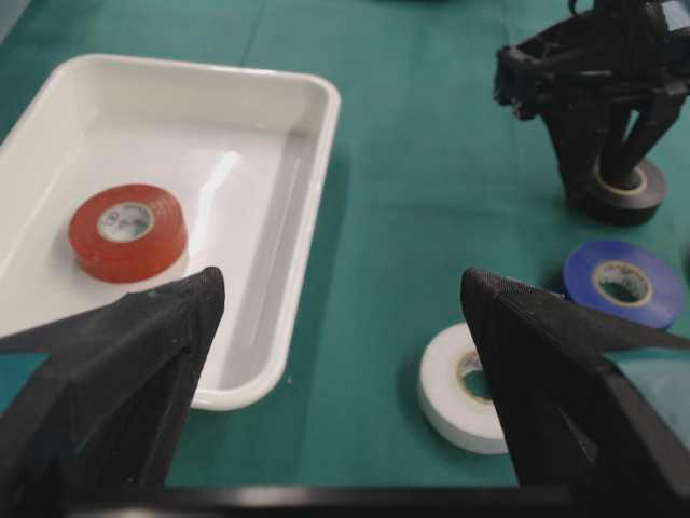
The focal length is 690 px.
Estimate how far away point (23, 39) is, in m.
0.628
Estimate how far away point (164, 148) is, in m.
0.535
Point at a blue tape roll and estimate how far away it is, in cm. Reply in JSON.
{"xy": [615, 277], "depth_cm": 44.6}
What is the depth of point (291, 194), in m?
0.504
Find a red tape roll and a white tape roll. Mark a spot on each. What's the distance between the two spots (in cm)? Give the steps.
Red tape roll: pixel (127, 232), depth ≈ 44.8 cm
White tape roll: pixel (466, 418), depth ≈ 36.9 cm
Gap across the image ≈ 23.0 cm
Depth gap = 44.8 − 36.9 = 7.9 cm
Distance = √(gap across the image² + depth gap²) = √(23.0² + 7.9²) = 24.3 cm
